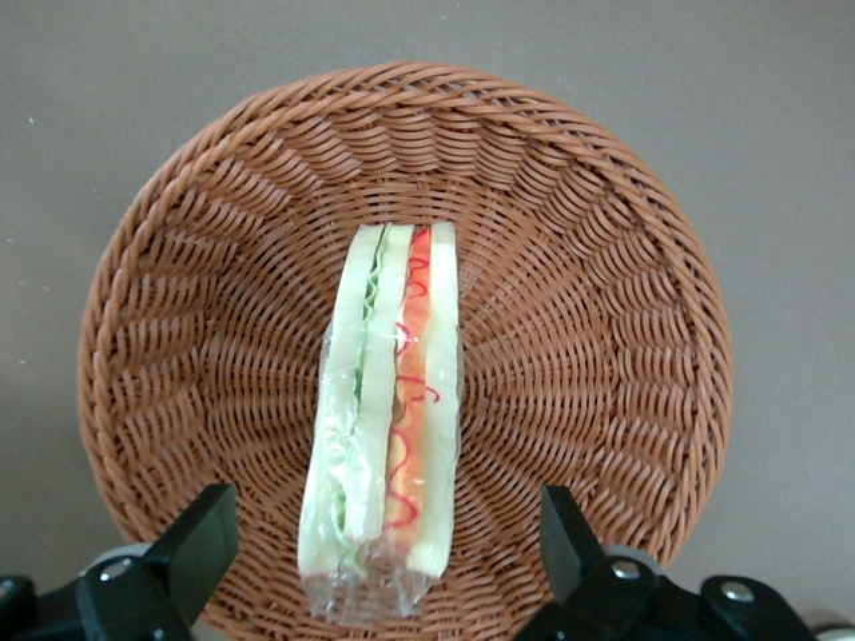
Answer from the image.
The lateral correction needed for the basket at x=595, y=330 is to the right.
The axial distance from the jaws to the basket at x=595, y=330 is 11.1cm.
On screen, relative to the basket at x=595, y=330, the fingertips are lower.
